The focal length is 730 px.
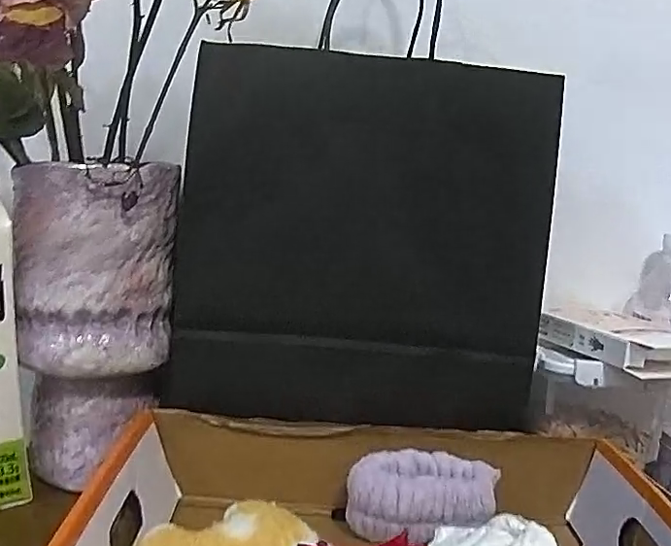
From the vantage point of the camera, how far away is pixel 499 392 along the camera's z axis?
498 millimetres

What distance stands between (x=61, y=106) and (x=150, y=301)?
14.9cm

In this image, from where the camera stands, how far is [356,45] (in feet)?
1.916

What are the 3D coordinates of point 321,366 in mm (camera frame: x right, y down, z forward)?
(-9, 64, 495)

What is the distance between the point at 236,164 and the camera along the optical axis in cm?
48.4

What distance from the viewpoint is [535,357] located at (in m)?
0.514

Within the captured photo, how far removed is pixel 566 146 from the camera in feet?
1.976

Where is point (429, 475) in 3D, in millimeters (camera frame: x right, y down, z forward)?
(60, 128, 446)

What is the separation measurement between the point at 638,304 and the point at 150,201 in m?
0.422

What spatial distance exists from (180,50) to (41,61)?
17.6 cm

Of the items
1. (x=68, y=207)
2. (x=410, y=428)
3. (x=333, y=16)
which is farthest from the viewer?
(x=333, y=16)

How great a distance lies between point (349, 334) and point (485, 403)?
0.354 ft

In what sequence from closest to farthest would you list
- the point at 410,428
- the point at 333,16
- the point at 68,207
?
the point at 68,207
the point at 410,428
the point at 333,16

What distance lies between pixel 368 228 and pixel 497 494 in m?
0.209

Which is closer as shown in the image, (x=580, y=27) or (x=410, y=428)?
(x=410, y=428)

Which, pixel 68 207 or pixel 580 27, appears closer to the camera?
pixel 68 207

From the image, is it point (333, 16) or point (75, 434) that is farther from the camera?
point (333, 16)

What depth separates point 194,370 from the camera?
49.1 cm

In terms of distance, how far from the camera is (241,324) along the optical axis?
0.493m

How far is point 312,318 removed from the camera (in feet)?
1.624

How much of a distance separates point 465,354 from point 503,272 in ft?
0.206

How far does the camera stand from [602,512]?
45.2 cm

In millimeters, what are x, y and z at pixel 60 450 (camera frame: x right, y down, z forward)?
(-203, 123, 494)
